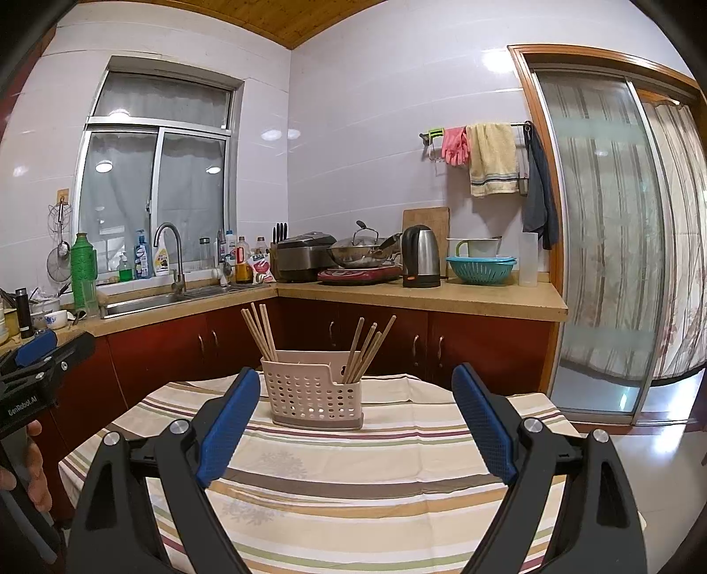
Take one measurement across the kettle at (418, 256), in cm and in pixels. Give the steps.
Real span ≈ 13.8 cm
Opposite edges: (402, 257), (439, 255)
Apparent span = √((439 - 402)² + (257 - 255)²) = 37 px
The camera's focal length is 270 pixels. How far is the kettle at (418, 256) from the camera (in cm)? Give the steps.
Distance = focal length × real span / apparent span = 270 × 13.8 / 37 = 100.7 cm
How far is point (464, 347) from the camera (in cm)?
74.1
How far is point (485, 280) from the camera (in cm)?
95.8
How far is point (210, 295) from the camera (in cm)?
102.4
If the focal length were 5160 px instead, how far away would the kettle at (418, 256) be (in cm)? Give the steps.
Distance = focal length × real span / apparent span = 5160 × 13.8 / 37 = 1924.5 cm
